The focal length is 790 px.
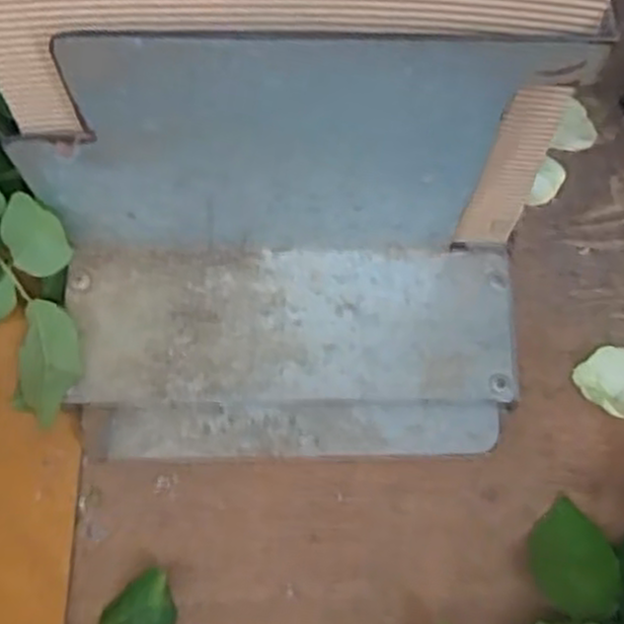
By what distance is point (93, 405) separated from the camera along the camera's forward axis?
37.9cm

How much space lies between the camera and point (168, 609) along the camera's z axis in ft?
1.164

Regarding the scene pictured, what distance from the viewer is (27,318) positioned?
15.79 inches

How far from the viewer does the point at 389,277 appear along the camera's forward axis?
0.400m

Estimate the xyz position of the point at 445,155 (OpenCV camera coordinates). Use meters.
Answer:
(0.054, -0.061, 0.323)

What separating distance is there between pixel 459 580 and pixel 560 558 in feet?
0.162

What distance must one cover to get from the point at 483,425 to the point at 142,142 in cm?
20.0

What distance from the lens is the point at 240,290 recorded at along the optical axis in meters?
0.397

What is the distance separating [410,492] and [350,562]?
4.5 centimetres

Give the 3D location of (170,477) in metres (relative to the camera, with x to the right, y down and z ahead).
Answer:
(-0.069, 0.082, 0.384)

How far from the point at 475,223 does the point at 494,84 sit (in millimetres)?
110

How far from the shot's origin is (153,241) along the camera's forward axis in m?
0.398

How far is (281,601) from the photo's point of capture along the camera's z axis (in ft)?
1.187

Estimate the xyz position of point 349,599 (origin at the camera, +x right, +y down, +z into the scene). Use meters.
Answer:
(0.018, 0.137, 0.363)

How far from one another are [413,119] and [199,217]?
4.64 inches

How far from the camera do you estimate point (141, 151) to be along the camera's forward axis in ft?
1.052

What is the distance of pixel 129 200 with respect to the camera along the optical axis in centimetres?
35.8

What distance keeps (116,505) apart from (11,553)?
0.052 metres
